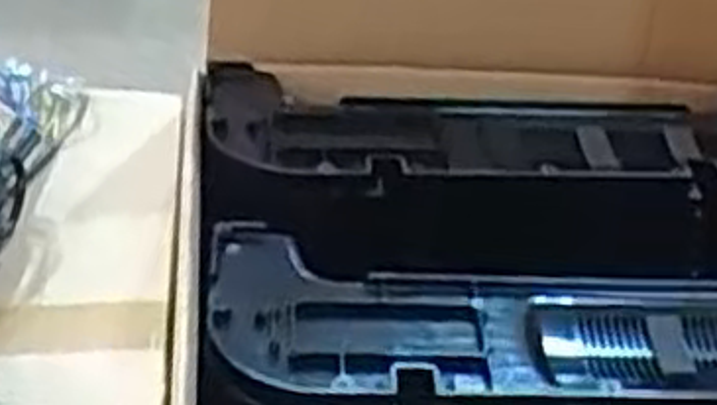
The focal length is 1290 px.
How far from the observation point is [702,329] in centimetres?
84.2

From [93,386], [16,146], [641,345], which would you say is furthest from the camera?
[16,146]

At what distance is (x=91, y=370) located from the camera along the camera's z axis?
757 millimetres

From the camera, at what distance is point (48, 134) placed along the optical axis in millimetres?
965

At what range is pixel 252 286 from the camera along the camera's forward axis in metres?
0.85

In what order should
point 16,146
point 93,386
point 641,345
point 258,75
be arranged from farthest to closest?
point 258,75
point 16,146
point 641,345
point 93,386

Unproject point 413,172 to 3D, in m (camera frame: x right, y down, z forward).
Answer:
(0.039, -0.022, 0.918)

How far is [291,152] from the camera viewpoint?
0.93 metres

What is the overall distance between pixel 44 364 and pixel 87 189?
20.6 centimetres

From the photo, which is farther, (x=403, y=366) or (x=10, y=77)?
(x=10, y=77)

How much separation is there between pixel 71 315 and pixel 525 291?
0.29m

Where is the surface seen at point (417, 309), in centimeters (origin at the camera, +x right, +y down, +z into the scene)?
(3.8, 6.9, 83.1)

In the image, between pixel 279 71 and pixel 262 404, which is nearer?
pixel 262 404

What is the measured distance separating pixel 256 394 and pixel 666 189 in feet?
1.09

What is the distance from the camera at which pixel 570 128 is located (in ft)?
3.31

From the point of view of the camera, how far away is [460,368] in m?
0.79

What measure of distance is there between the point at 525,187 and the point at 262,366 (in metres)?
0.24

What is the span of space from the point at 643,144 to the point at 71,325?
1.457 ft

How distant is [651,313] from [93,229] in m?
0.38

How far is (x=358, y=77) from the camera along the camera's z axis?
1.07 metres

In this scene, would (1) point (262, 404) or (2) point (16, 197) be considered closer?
(1) point (262, 404)

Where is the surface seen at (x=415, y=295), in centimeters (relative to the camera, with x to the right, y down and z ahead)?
(3.7, 6.1, 84.6)

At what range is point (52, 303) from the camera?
80.1 cm
